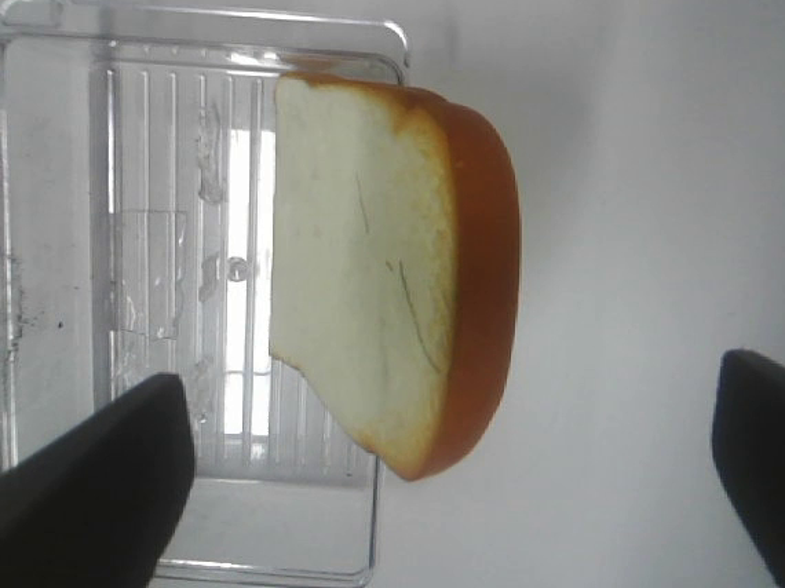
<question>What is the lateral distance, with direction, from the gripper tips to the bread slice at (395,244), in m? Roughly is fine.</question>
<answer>Just about 0.01 m to the left.</answer>
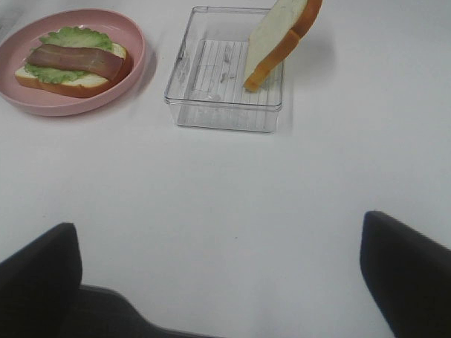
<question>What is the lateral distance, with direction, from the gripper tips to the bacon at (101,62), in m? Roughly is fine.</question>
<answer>Just about 0.14 m to the left.</answer>
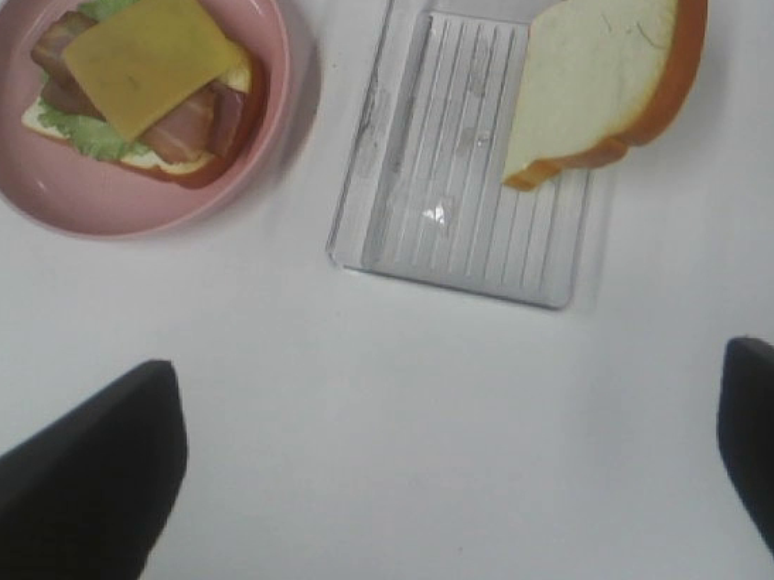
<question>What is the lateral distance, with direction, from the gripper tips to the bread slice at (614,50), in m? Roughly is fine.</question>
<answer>Just about 0.09 m to the right.</answer>
